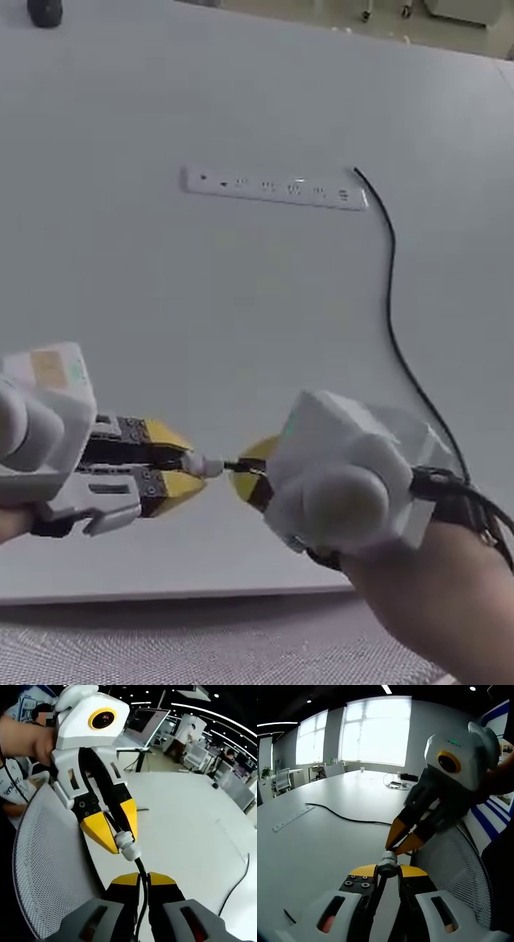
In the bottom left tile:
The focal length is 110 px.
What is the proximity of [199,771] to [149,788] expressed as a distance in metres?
2.863

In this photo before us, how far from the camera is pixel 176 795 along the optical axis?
517 millimetres

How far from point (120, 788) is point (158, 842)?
0.813 ft

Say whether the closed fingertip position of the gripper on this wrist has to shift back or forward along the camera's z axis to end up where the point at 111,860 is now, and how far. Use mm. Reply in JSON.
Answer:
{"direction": "forward", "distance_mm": 147}

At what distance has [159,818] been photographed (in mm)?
392

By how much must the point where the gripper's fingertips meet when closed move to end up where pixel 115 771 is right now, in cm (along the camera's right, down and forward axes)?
(-3.4, -11.8, 0.9)

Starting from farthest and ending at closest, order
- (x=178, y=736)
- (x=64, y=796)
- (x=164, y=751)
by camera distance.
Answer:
(x=164, y=751) → (x=178, y=736) → (x=64, y=796)

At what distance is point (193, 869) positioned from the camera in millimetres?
271

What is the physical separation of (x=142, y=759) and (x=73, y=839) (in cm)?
63.7

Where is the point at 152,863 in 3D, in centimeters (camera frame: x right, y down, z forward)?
(6.2, 13.3, 27.8)

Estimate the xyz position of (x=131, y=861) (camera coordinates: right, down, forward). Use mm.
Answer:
(7, 124, 273)

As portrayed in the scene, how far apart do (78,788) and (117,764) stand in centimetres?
6.0

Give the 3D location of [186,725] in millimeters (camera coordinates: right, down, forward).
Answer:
(1586, -2599, 2233)

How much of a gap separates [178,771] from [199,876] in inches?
113.24

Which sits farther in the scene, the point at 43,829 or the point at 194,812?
the point at 194,812

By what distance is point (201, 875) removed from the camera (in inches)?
10.15

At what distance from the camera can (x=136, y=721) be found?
1.727ft

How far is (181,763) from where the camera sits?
2.945 metres

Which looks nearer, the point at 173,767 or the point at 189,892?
the point at 189,892

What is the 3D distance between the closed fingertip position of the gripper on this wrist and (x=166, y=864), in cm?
19.4

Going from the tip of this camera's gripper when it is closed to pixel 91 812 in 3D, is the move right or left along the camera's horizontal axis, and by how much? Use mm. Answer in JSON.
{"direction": "left", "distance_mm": 52}

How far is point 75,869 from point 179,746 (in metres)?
3.694

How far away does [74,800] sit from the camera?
98 mm

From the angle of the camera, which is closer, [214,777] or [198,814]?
[198,814]

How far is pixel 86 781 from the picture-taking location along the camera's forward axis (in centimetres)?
10.8

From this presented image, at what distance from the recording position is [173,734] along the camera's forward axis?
3805mm

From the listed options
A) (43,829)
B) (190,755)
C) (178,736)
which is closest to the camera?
(43,829)
